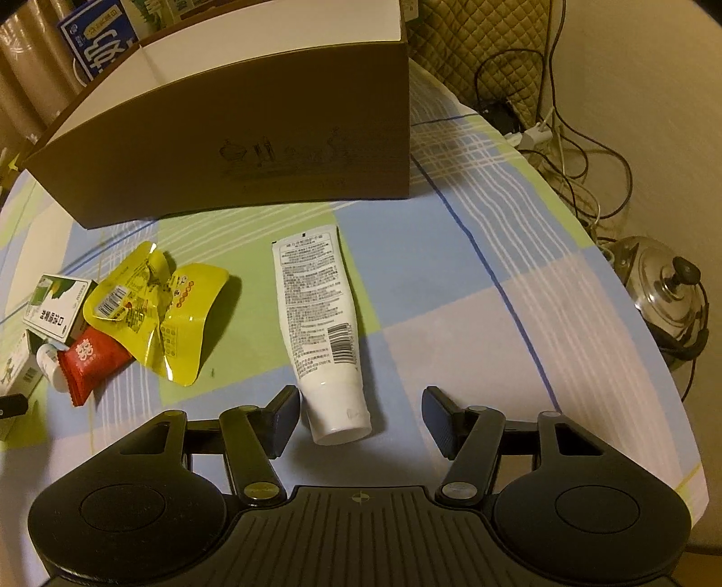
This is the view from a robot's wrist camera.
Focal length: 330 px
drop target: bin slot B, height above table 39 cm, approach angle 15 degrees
Q1. The white tube at <322, 334> is less than 0.3 metres from camera, true?
A1. Yep

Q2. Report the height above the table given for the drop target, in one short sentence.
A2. The drop target's height above the table is 39 cm.

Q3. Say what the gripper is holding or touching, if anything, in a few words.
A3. Nothing; the jaws are open.

Q4. Find the depth of the brown box at <234, 149>. I need it in meters. Roughly is fine. Number only.
A4. 0.19

Q5. In terms of distance to the camera, which is greater: the spot at pixel <184, 472> or the spot at pixel <595, 183>?
A5. spot at pixel <595, 183>

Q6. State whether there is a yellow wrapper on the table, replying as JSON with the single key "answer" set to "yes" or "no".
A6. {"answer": "yes"}

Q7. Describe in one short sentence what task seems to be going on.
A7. The gripper seems to be about to pick up an item from the table, perhaps to put it in the box.

